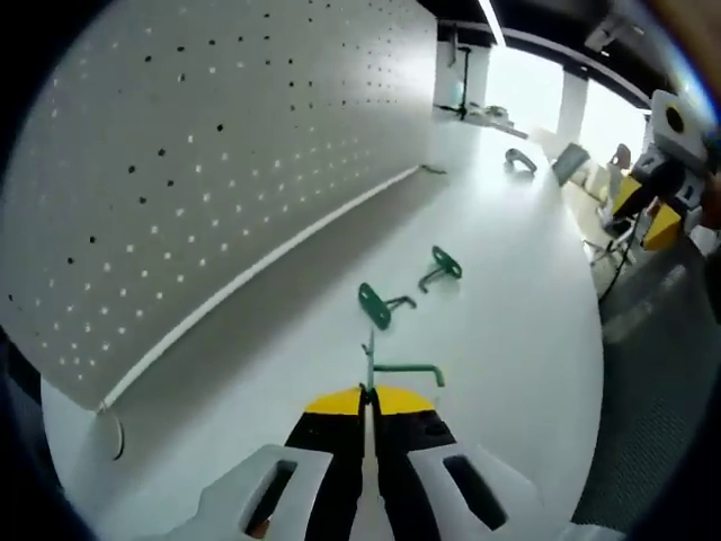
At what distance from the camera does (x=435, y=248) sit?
244 millimetres

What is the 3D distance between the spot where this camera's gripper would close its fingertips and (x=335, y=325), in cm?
7.6

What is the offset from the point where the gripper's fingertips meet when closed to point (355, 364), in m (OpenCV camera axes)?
(-0.004, 0.016, 0.048)

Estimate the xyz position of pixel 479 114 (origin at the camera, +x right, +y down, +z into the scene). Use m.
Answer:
(1.637, -2.287, 2.540)

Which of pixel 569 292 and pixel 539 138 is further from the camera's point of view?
pixel 539 138

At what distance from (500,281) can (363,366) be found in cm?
17.6

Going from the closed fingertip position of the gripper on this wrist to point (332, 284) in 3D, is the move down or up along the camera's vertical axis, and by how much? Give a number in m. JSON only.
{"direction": "up", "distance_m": 0.042}

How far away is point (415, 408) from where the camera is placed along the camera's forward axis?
8.0 centimetres

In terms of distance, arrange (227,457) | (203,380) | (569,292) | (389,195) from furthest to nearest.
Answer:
(389,195)
(569,292)
(203,380)
(227,457)

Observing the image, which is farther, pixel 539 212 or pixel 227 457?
pixel 539 212

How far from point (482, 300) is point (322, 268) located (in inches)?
6.53

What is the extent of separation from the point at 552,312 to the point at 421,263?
0.163 meters

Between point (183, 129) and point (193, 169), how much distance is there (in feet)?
0.116

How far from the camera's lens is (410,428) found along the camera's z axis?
0.218 feet

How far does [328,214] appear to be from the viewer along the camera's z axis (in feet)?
1.009

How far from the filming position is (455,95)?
5.269 ft

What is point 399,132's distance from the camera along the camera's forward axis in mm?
356

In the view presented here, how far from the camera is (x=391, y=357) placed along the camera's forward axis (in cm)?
17.6

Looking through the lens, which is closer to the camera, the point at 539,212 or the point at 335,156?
the point at 335,156

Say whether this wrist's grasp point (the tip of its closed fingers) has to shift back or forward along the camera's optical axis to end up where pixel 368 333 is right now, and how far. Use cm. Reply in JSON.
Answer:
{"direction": "forward", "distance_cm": 6.8}

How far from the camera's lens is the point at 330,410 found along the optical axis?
0.265ft

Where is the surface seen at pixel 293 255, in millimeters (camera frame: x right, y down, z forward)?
(-79, -23, 261)

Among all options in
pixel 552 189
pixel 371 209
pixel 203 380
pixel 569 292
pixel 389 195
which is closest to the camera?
pixel 203 380

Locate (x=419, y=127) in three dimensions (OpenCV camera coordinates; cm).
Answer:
(11.2, -29.6, 40.6)

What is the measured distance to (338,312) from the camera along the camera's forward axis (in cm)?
20.7

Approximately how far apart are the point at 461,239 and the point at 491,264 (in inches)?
2.10

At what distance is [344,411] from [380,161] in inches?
14.12
